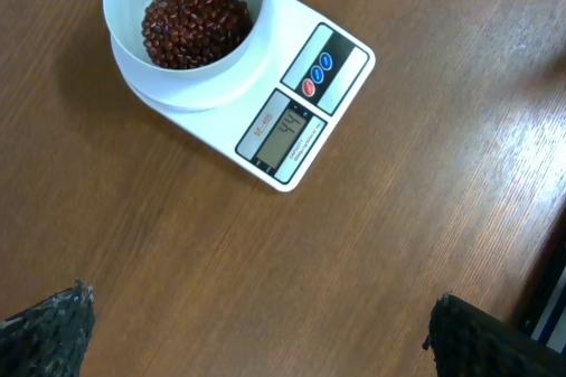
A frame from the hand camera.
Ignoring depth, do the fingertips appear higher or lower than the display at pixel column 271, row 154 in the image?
lower
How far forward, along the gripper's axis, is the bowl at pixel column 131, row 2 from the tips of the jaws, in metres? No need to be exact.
0.25 m
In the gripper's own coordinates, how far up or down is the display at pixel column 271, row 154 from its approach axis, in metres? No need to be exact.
down by 0.04 m
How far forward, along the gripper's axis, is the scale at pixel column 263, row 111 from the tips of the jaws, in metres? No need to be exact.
0.24 m
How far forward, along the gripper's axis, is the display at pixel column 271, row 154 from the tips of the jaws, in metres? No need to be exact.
0.23 m
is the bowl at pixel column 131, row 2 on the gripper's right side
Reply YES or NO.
NO
